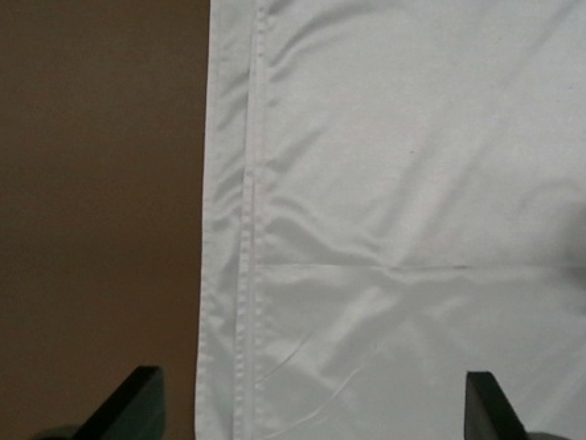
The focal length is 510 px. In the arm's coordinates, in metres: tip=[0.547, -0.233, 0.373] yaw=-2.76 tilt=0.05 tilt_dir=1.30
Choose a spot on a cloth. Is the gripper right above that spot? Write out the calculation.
Cloth: pixel (447, 78)
Going straight down, the gripper lands at: (349, 214)
Gap right in the image ≈ 0.102 m
Gap up in the image ≈ 0.136 m
Image right, in the arm's axes = (cos(yaw), sin(yaw)) = (cos(-2.76), sin(-2.76)) = (-0.928, -0.372)
Image up, in the arm's axes = (-sin(yaw), cos(yaw)) = (0.372, -0.928)
Move = gap right × image right + gap up × image up = 0.102 × (-0.928, -0.372) + 0.136 × (0.372, -0.928) = (-0.044, -0.164) m
New position = tip + move = (0.547, -0.233) + (-0.044, -0.164) = (0.503, -0.397) m
Length of the move = √((-0.044)² + (-0.164)²) = 0.170 m
Lined up (within 0.02 m)? 0.170 ≥ 0.02, so no
